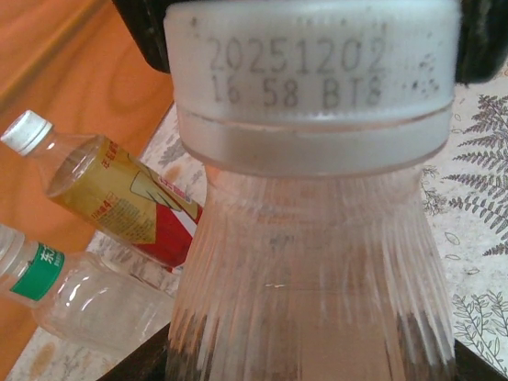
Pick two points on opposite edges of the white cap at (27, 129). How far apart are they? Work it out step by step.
Physical size ≈ 2.8 cm
Edge pixels: (13, 148), (39, 116)
Apparent size = √((39 - 13)² + (148 - 116)²) = 41 px
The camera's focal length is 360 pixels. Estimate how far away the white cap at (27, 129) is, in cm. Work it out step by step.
Distance from the camera = focal length × physical size / apparent size = 360 × 2.8 / 41 = 24.6 cm
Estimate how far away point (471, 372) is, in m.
0.06
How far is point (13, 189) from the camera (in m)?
0.49
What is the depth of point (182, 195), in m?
0.33
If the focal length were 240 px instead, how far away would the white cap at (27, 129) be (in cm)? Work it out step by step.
Distance from the camera = focal length × physical size / apparent size = 240 × 2.8 / 41 = 16.4 cm
